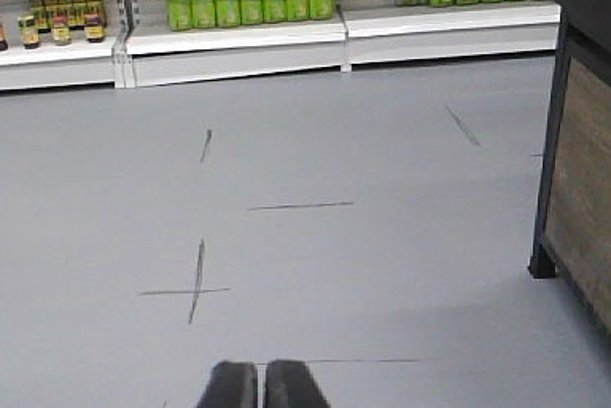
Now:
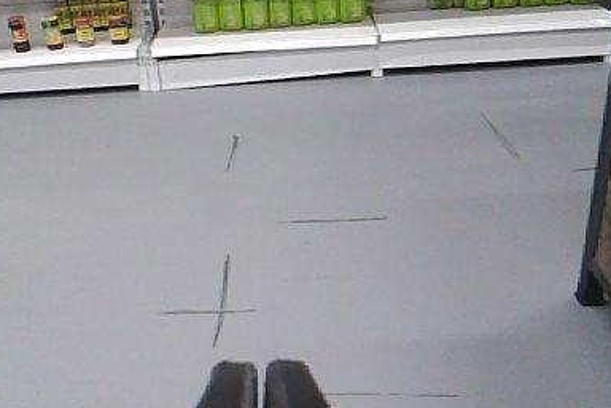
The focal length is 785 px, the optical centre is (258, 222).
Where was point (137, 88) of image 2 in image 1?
[113, 85]
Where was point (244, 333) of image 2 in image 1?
[218, 310]
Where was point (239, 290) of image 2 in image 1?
[213, 271]
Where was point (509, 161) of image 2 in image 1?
[471, 149]
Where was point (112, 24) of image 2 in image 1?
[87, 23]
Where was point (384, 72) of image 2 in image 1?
[352, 67]
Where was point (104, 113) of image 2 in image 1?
[81, 109]
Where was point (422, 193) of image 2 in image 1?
[388, 179]
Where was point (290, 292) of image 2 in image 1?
[262, 271]
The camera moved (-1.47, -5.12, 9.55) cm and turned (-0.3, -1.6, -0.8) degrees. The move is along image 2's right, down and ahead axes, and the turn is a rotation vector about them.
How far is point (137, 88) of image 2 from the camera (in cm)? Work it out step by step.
Match in image 1: (113, 85)
Lens distortion: small
Corrected for the turn = (113, 85) rotated by (0.3, 1.6, 0.8) degrees = (137, 80)
Parallax in y = 80 - 88 = -8 px, too small to triangulate
Depth by eye ≈ 322.8 cm
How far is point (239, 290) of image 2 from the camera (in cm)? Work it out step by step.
Match in image 1: (213, 271)
Lens distortion: small
Corrected for the turn = (213, 271) rotated by (0.3, 1.6, 0.8) degrees = (234, 266)
Parallax in y = 266 - 290 = -24 px
Pixels from centre = 266 - 222 = 44 px
Depth = (focal length × move down - pixels from centre × move ahead) / parallax = (785 × (-5.12) - 44 × 9.55) / (-24) = (-4019.2 - 420.2) / (-24) = -4439.4 / (-24) = 185.0 cm
